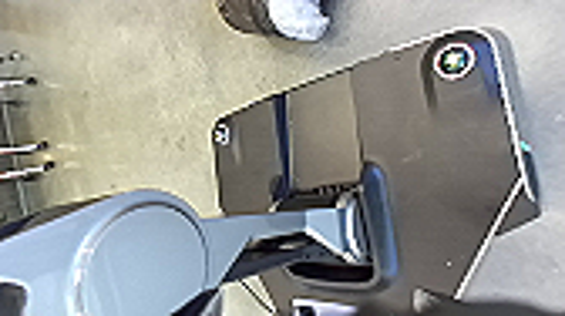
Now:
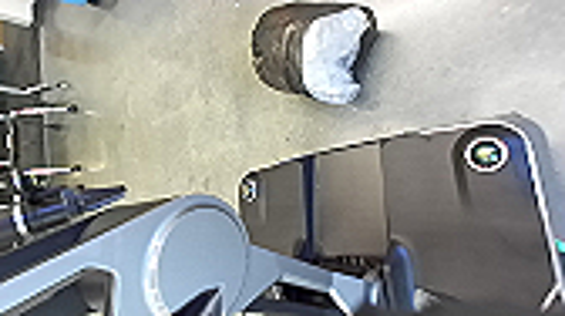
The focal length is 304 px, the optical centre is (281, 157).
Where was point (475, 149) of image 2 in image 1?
[444, 57]
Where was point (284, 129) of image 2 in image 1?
[255, 76]
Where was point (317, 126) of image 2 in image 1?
[288, 69]
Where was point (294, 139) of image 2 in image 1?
[266, 85]
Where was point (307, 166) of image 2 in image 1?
[280, 104]
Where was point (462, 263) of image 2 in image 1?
[432, 173]
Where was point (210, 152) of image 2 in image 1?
[182, 111]
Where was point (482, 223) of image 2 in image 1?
[451, 131]
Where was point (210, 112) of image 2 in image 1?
[177, 68]
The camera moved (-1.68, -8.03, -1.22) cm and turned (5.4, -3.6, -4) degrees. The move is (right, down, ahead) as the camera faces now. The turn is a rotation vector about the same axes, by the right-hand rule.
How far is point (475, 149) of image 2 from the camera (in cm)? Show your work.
Match in image 1: (444, 57)
Lens distortion: small
Corrected for the turn = (444, 57) rotated by (-5.4, 3.6, 4) degrees = (471, 97)
Parallax in y = 97 − 149 = -52 px
Pixels from centre = 97 − 157 = -60 px
Depth = (focal length × move down − pixels from centre × move ahead) / parallax = (304 × (-8.03) − (-60) × (-1.22)) / (-52) = (-2441.12 − 73.2) / (-52) = -2514.32 / (-52) = 48.4 cm
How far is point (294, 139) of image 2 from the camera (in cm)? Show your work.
Match in image 1: (266, 85)
Lens distortion: small
Corrected for the turn = (266, 85) rotated by (-5.4, 3.6, 4) degrees = (289, 115)
Parallax in y = 115 − 139 = -24 px
Pixels from centre = 115 − 157 = -42 px
Depth = (focal length × move down − pixels from centre × move ahead) / parallax = (304 × (-8.03) − (-42) × (-1.22)) / (-24) = (-2441.12 − 51.24) / (-24) = -2492.36 / (-24) = 103.8 cm
